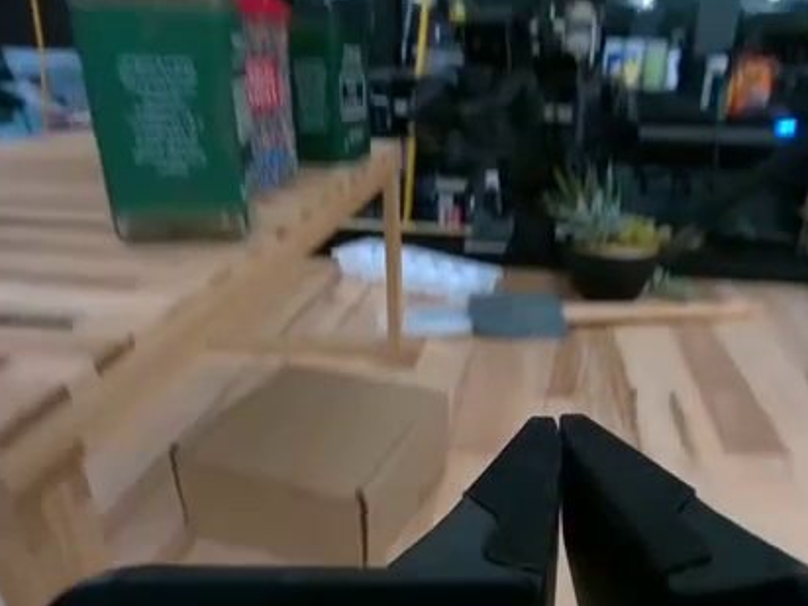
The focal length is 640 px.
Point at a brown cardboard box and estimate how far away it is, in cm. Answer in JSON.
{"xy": [312, 461], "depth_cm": 32.2}
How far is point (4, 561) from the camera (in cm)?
12.7
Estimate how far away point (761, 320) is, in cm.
64.2
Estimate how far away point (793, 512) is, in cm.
37.3
